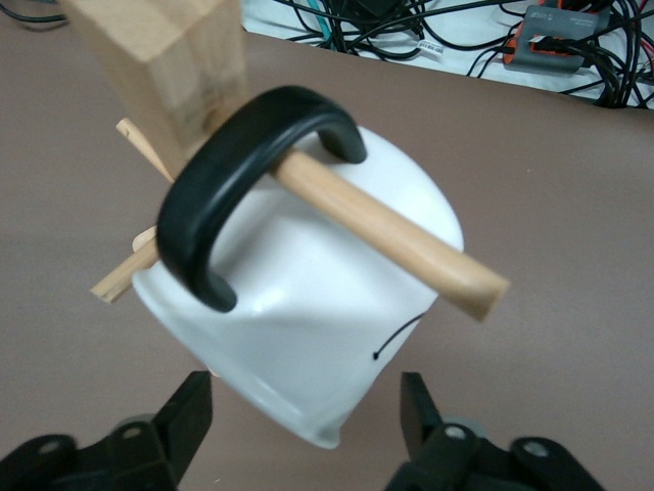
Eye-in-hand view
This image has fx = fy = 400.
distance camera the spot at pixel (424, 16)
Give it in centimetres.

48.6 centimetres, roughly.

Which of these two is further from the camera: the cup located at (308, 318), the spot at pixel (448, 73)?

The spot at pixel (448, 73) is further.

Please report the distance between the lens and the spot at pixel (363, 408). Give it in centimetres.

That's 39.1 centimetres.

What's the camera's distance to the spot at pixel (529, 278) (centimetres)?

The camera is 44.4 centimetres from the spot at pixel (529, 278).

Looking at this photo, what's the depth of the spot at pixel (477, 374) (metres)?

I'd say 0.414 metres.

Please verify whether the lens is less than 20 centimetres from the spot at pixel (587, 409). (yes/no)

no

